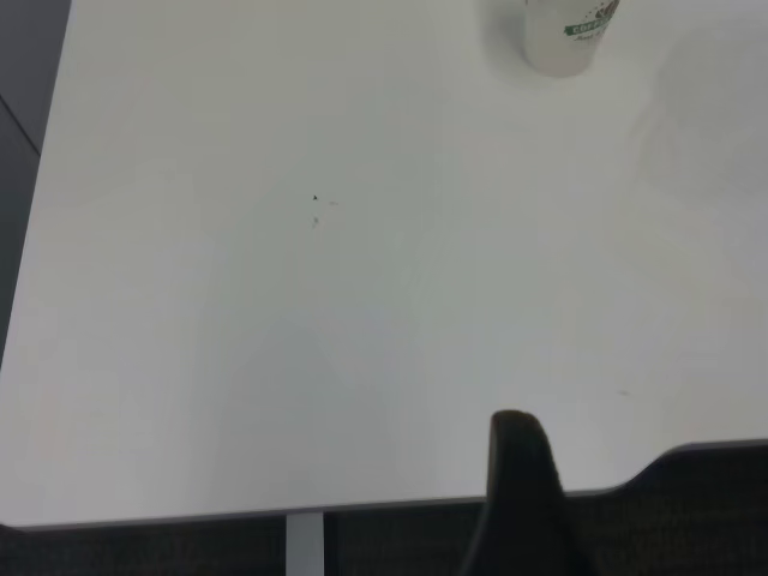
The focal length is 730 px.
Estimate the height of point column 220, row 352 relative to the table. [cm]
Its height is 0.0 cm.
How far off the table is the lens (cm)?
It's 47.7 cm up.
